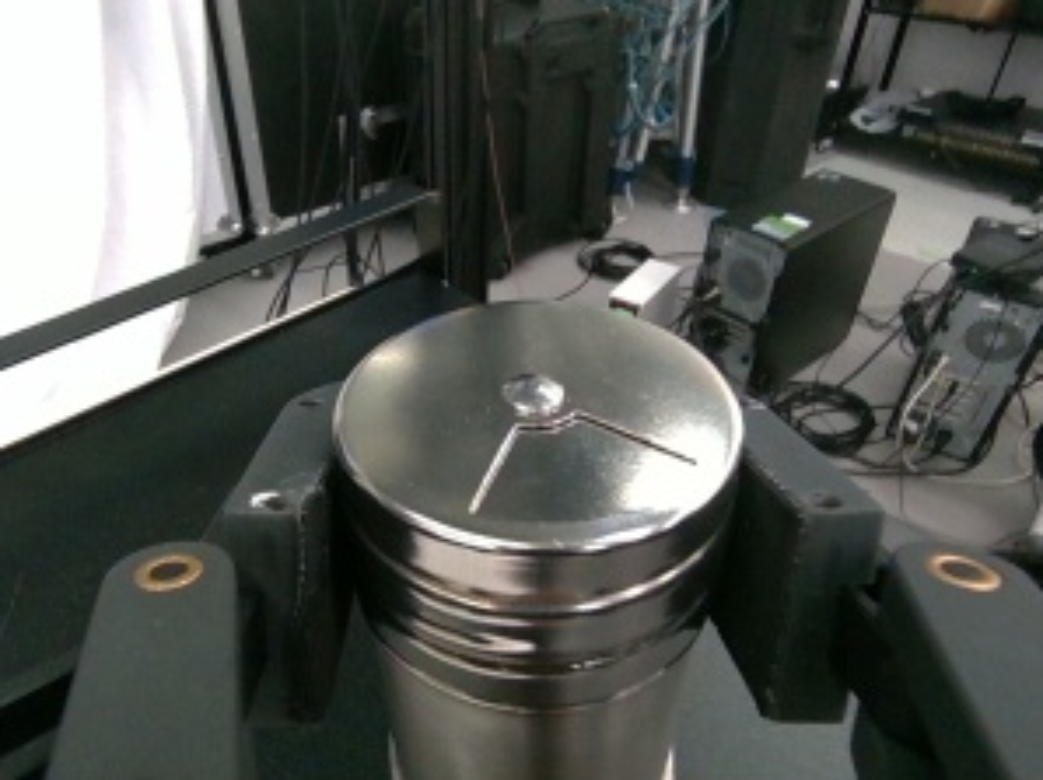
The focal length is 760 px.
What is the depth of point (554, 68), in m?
1.71
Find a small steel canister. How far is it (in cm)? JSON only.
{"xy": [537, 421], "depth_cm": 8.1}
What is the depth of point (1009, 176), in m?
2.27
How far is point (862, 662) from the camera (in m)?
0.07
